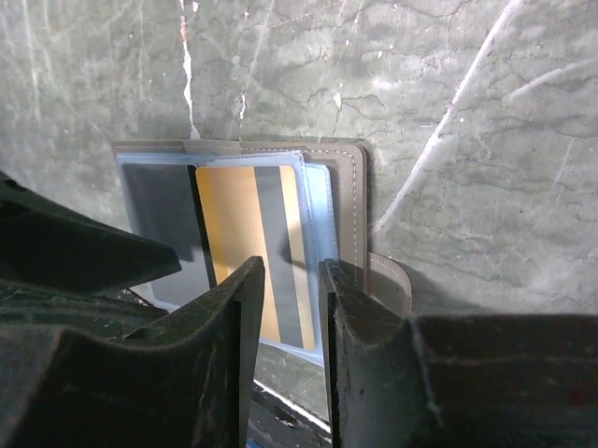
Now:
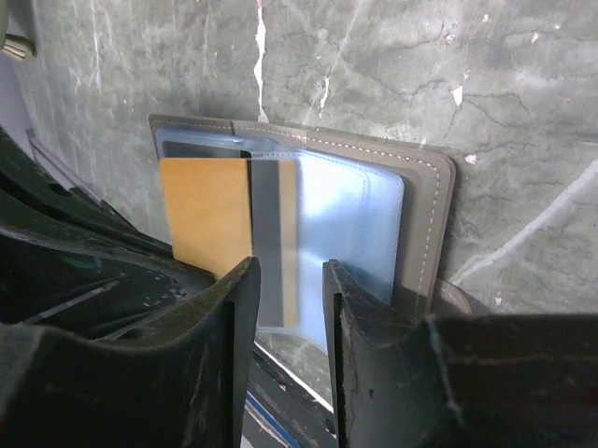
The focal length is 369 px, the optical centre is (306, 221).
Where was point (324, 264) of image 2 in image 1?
moved
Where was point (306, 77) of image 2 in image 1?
[226, 95]
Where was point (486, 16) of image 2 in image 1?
[347, 41]
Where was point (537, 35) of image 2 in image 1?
[381, 52]
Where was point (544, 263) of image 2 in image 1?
[413, 221]
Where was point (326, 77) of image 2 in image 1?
[242, 94]
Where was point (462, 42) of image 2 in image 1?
[335, 60]
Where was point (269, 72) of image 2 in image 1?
[197, 93]
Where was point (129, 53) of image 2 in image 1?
[68, 86]
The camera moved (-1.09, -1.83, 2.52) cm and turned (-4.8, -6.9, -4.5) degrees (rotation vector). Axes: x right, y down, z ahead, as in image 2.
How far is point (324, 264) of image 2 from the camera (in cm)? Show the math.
In image 1: it moved, so can't triangulate
Depth by eye ~ 14.2 cm
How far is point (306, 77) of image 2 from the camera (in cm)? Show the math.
In image 1: (226, 95)
Lens distortion: small
With the camera's turn undone = (226, 95) rotated by (4.8, 6.9, 4.5) degrees = (281, 58)
Shift in x = 281 - 306 = -25 px
Pixels from centre = 281 - 306 = -25 px
Depth = (focal length * move right - pixels from centre * move ahead) / shift = (369 * (-1.09) - (-25) * 2.52) / (-25) = (-402.21 - (-63)) / (-25) = -339.21 / (-25) = 13.6 cm
